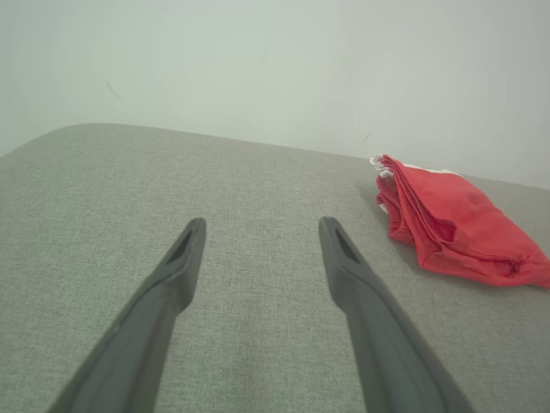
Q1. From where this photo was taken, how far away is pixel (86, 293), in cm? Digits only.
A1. 19.2

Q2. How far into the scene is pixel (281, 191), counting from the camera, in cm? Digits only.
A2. 33.6

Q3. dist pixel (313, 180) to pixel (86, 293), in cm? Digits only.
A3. 28.3

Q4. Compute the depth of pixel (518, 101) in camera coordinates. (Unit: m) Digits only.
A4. 0.654

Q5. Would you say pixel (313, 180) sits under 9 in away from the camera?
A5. no

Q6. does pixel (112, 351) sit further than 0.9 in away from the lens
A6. yes

